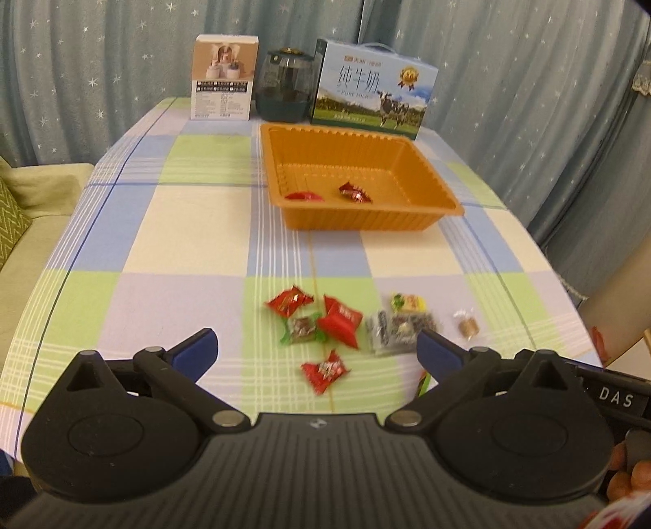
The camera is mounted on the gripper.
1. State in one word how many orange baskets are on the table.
One
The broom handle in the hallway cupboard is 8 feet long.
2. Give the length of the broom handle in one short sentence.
The broom handle is 8 feet long.
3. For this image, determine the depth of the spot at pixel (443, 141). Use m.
~0.772m.
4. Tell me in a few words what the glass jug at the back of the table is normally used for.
Holding and pouring drinks
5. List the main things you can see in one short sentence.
There are wrapped candies, an orange basket, a glass jug and two boxes on a checked tablecloth, with curtains behind.
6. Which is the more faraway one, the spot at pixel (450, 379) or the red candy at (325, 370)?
The red candy at (325, 370).
